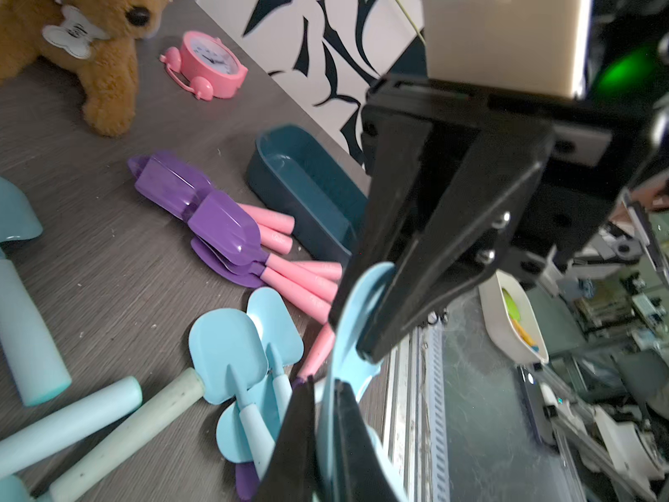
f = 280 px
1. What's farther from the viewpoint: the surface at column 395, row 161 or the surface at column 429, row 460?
The surface at column 429, row 460.
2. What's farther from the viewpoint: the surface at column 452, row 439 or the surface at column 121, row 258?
The surface at column 452, row 439.
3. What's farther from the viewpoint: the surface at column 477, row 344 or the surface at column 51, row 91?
The surface at column 477, row 344.
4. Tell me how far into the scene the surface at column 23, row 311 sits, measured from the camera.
Approximately 0.191m.
